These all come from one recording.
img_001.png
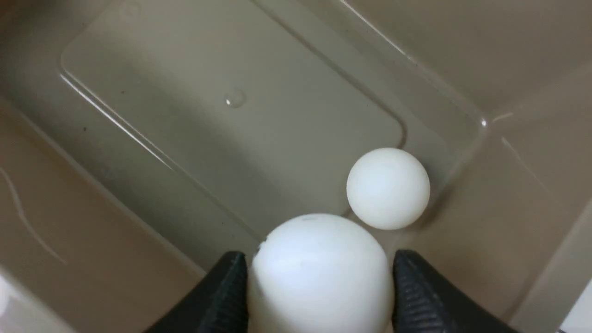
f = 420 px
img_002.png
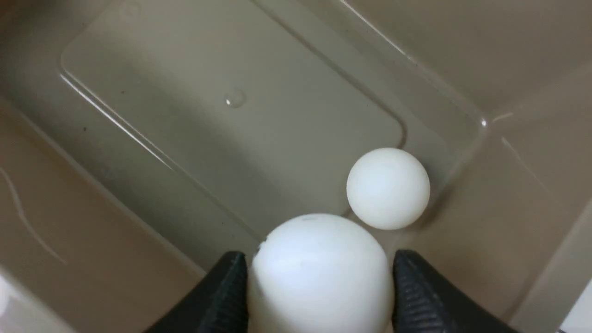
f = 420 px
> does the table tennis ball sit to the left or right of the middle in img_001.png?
Right.
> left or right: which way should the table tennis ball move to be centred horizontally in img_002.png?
Left.
